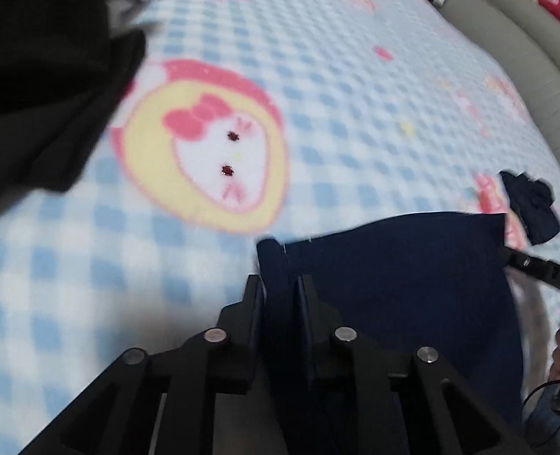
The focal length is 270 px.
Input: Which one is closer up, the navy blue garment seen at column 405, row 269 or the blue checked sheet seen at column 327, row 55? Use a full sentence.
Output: Looking at the navy blue garment seen at column 405, row 269 and the blue checked sheet seen at column 327, row 55, what sits nearer the lens is the navy blue garment.
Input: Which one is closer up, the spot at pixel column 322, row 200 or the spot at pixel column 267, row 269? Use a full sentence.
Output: Looking at the spot at pixel column 322, row 200 and the spot at pixel column 267, row 269, what sits nearer the lens is the spot at pixel column 267, row 269.
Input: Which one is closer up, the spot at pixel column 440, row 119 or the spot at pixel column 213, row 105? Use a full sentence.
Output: Looking at the spot at pixel column 440, row 119 and the spot at pixel column 213, row 105, what sits nearer the lens is the spot at pixel column 213, row 105.
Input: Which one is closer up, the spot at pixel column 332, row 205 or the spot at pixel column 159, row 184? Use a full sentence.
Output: Looking at the spot at pixel column 332, row 205 and the spot at pixel column 159, row 184, what sits nearer the lens is the spot at pixel column 159, row 184.
